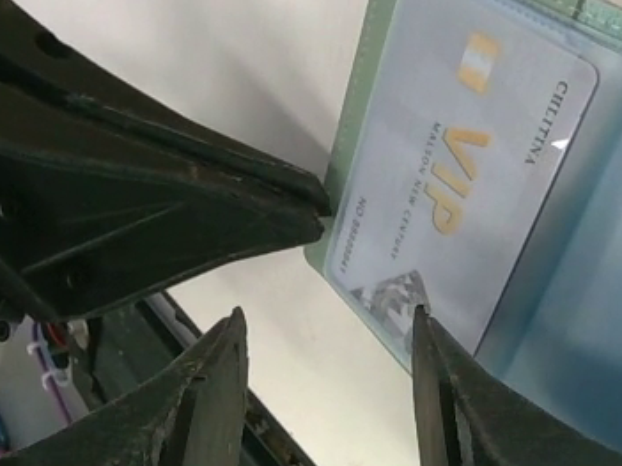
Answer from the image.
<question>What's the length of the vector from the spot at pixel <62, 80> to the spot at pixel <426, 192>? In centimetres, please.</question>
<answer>9.4 cm</answer>
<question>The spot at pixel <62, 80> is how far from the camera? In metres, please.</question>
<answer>0.176 m</answer>
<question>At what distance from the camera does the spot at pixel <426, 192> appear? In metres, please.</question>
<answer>0.164 m</answer>
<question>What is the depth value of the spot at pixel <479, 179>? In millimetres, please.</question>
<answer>150 mm</answer>
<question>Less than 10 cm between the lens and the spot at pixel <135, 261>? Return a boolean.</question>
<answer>false</answer>
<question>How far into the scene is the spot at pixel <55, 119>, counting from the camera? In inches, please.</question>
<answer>6.7 in</answer>
